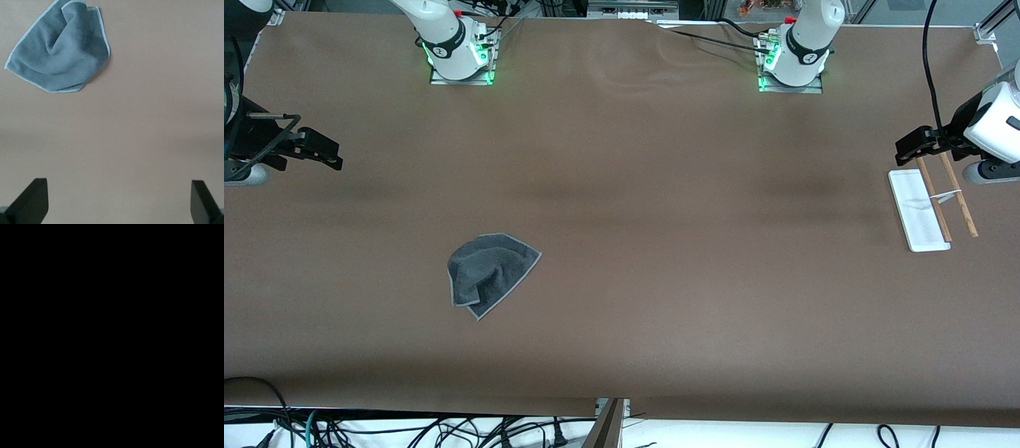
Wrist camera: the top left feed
the towel at pixel [59, 45] - width = 9 in
the towel at pixel [59, 45] z distance from camera = 21 in
